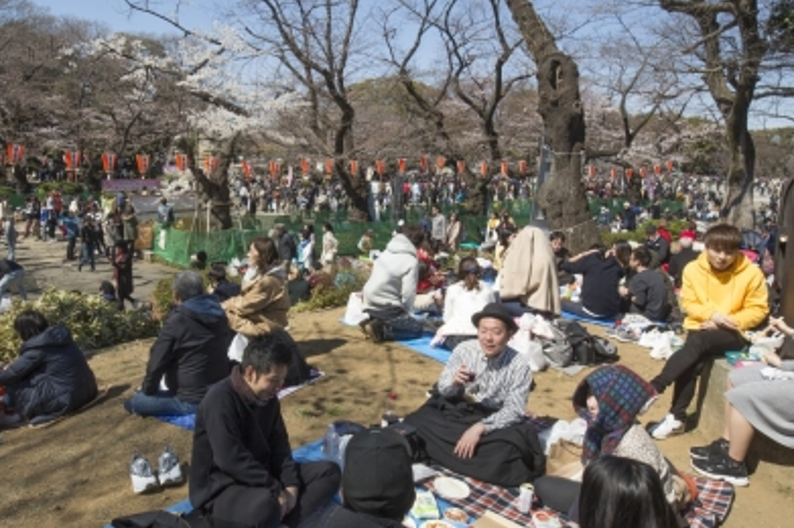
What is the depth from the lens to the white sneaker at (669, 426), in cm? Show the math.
Opposite edges: (649, 434), (685, 422)
Real size parallel to the image plane ≈ 26.9 cm
Size in pixels = √((685 − 649)² + (434 − 422)²) = 38 px
Focal length ≈ 680 px
Depth = focal length × real size / size in pixels = 680 × 26.9 / 38 = 481.4 cm
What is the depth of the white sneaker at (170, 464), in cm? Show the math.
Opposite edges: (167, 446), (166, 486)
Real size parallel to the image plane ≈ 25.5 cm
Size in pixels = √((167 − 166)² + (486 − 446)²) = 40 px
Depth = focal length × real size / size in pixels = 680 × 25.5 / 40 = 433.5 cm
